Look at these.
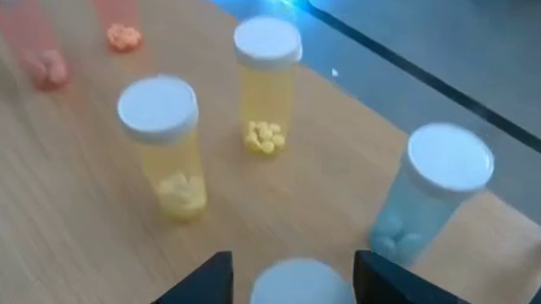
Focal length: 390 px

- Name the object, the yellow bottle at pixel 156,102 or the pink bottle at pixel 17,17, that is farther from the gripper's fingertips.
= pink bottle
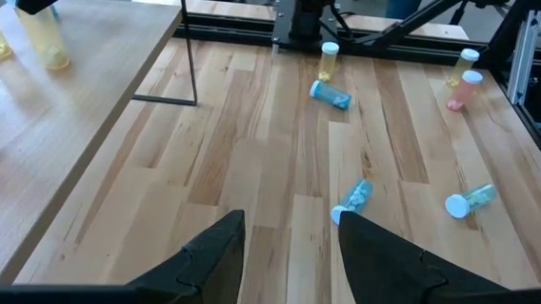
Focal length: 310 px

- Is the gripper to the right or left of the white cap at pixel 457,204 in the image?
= left
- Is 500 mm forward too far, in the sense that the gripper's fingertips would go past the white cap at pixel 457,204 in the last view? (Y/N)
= Y.
